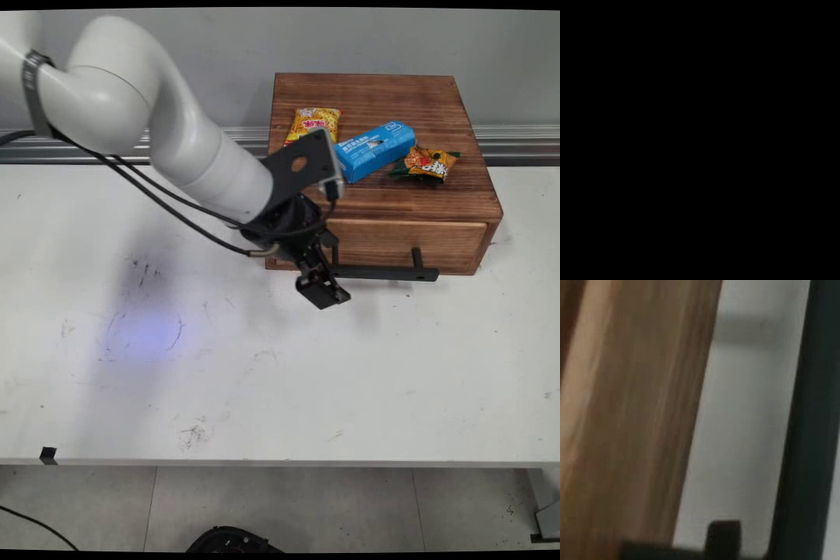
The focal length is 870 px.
Could you estimate how far the handle at column 814, row 362 is from the camera?
[A] 48.3 cm
[B] 25.0 cm
=> B
Which is farther from the spot the photo was taken from, pixel column 685, row 289 or pixel column 598, row 305?
[A] pixel column 685, row 289
[B] pixel column 598, row 305
=> A
Which one's nearer, pixel column 658, row 367 or pixel column 717, row 331?
[A] pixel column 658, row 367
[B] pixel column 717, row 331
=> A
please estimate depth for pixel column 748, row 310
[A] 19.8 cm
[B] 33.8 cm
[C] 6.8 cm
[D] 11.6 cm
=> B
